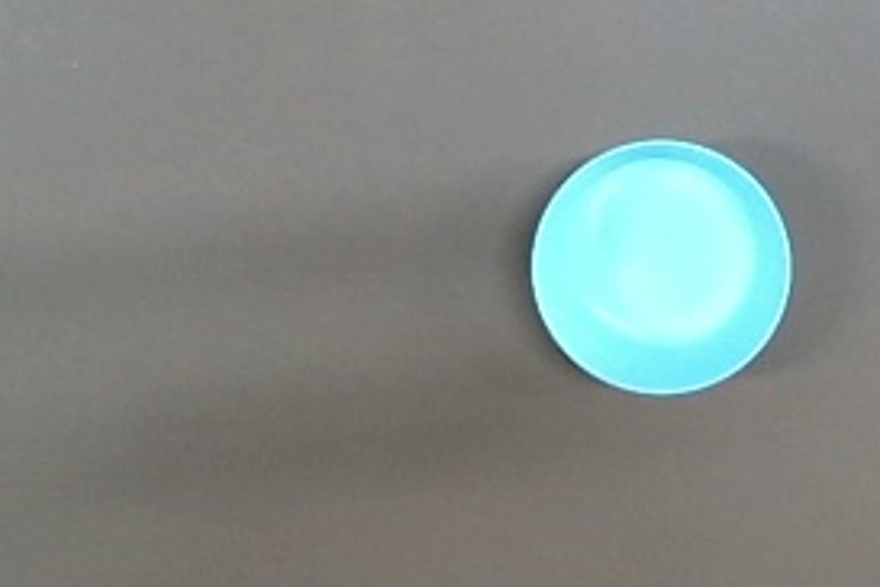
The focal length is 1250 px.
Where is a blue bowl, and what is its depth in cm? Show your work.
Location: (662, 266)
Endpoints: (530, 267), (794, 267)
Size in pixels = 794 - 530 = 264 px
Physical size ≈ 12.6 cm
Distance from the camera = focal length × physical size / size in pixels = 1250 × 12.6 / 264 = 59.7 cm
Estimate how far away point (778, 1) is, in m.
0.602
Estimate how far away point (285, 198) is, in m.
0.631
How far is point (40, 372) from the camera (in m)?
0.651
